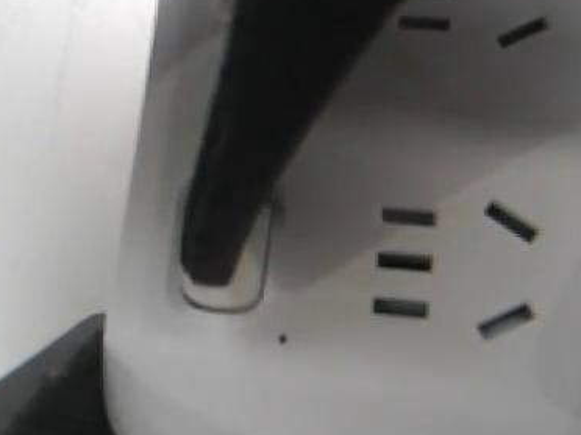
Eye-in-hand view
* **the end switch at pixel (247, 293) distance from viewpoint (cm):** 10.6
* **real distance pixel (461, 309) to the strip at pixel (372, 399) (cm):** 1.7
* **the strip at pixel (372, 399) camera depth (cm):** 10.1
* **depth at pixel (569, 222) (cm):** 10.3
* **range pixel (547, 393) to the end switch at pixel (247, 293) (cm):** 4.2
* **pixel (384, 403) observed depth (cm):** 10.1
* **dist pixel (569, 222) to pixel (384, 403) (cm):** 3.5
